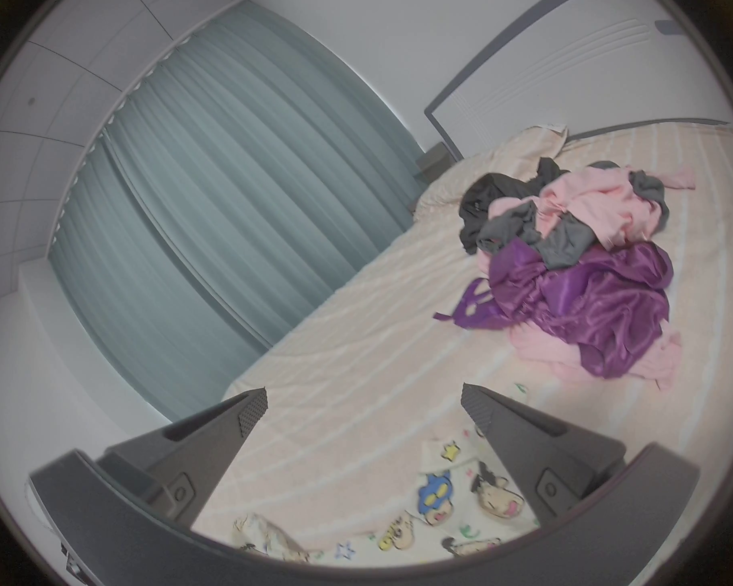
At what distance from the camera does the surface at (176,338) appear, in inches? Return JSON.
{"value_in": 47.4}
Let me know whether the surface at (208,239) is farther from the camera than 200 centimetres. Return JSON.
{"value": false}
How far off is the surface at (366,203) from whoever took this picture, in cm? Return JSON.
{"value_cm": 126.5}
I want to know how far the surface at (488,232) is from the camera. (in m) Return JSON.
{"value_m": 0.317}
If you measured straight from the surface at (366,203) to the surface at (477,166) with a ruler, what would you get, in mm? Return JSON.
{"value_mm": 742}
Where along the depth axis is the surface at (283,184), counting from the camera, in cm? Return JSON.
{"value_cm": 113.1}
